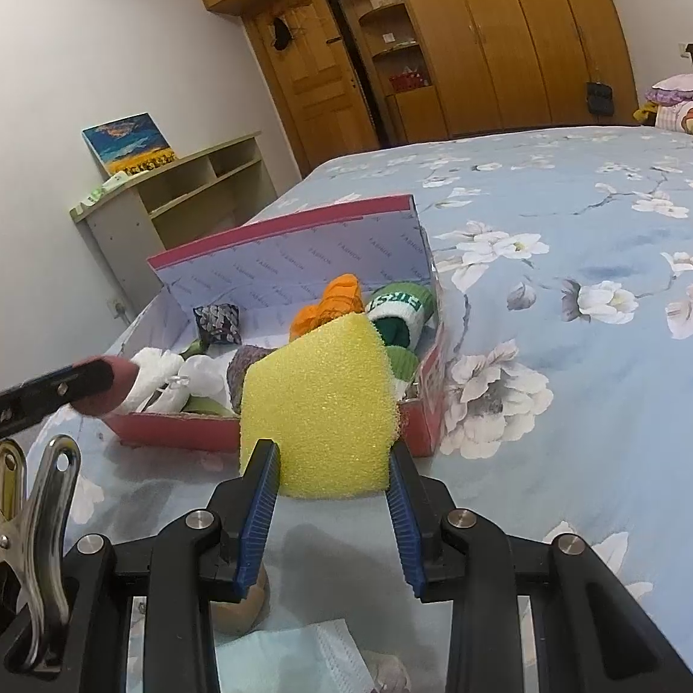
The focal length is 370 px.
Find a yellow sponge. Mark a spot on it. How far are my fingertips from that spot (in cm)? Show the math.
Where the fingertips would meet: pixel (337, 456), depth ≈ 12.9 cm
Yellow sponge: pixel (321, 396), depth ≈ 12.7 cm
Forward = object depth − fingertip depth = 12.7 − 12.9 = -0.2 cm
Right of the fingertips ≈ -0.6 cm
Down from the fingertips ≈ -2.2 cm
Distance = √(forward² + right² + down²) = √((-0.2)² + (-0.6)² + (-2.2)²) = 2.3 cm
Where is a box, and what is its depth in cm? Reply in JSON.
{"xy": [271, 268], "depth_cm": 33.5}
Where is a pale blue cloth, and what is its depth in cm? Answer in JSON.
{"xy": [632, 434], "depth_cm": 15.1}
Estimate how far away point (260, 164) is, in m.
1.988
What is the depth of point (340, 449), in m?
0.117
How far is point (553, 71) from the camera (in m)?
1.694
